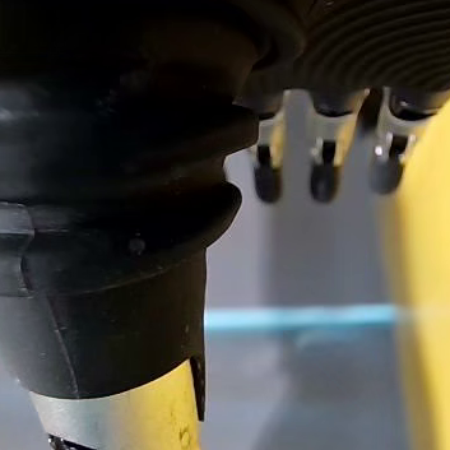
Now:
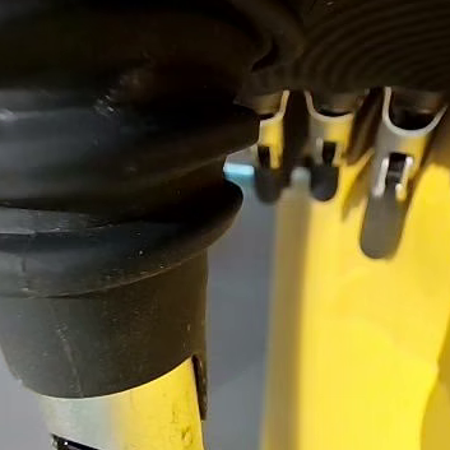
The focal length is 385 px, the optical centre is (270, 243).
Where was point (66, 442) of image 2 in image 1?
on the gripper
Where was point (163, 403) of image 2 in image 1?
on the gripper
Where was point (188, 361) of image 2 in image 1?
on the gripper
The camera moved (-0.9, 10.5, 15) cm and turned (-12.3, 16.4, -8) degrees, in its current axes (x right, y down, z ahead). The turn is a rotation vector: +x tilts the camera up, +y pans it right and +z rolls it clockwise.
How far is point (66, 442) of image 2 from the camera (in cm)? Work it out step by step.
In image 1: it moves with the camera, so can't triangulate
Depth by eye ≈ 6.5 cm
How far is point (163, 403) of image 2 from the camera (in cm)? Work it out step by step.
In image 1: it moves with the camera, so can't triangulate
Depth by eye ≈ 6.6 cm
